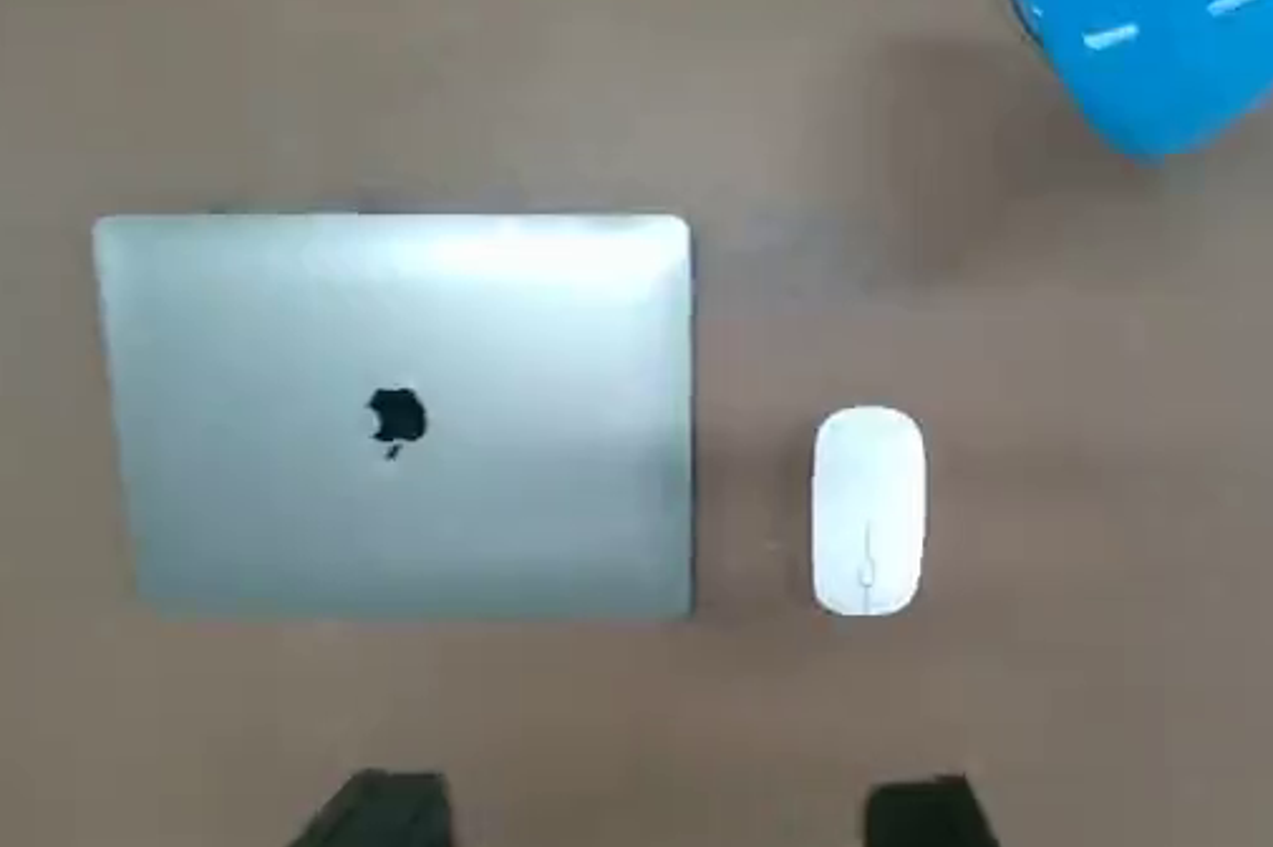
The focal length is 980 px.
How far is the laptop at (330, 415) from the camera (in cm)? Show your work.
Real span ≈ 30.7 cm
Endpoints: (114, 415), (691, 415)
Apparent span = 691 - 114 = 577 px
Depth = focal length * real span / apparent span = 980 * 30.7 / 577 = 52.1 cm
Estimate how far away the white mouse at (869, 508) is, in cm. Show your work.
Real span ≈ 11.1 cm
Endpoints: (869, 407), (869, 613)
Apparent span = 613 - 407 = 206 px
Depth = focal length * real span / apparent span = 980 * 11.1 / 206 = 52.8 cm
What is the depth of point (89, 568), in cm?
53.7
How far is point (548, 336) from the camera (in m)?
0.50
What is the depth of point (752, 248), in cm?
50.0
